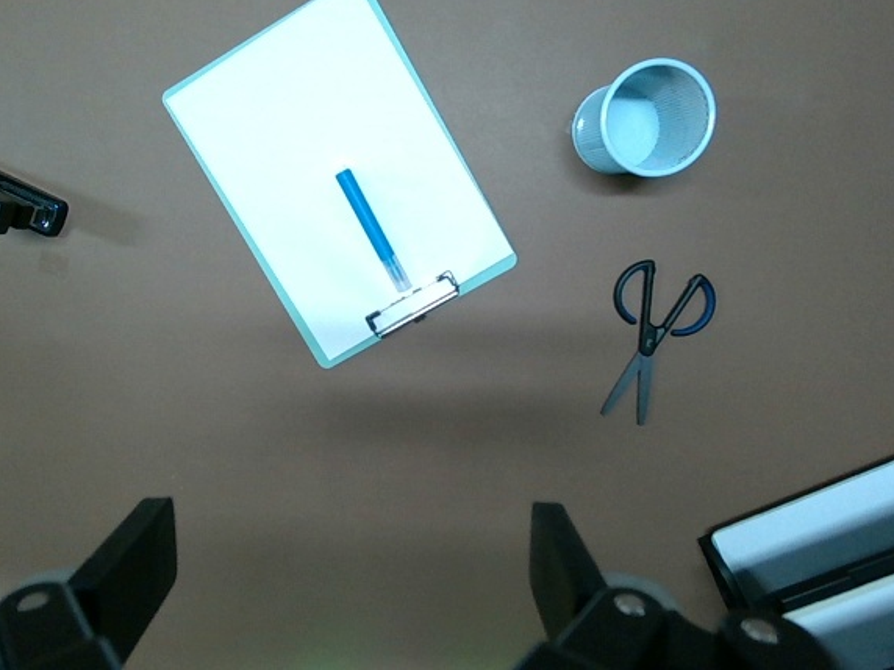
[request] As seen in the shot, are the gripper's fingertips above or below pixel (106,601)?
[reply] Above
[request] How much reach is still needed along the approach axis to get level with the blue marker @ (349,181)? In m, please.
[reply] 0.418 meters
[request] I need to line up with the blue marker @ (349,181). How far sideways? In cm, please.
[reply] Left 3.2 centimeters
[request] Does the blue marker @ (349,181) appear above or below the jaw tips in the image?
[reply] Above
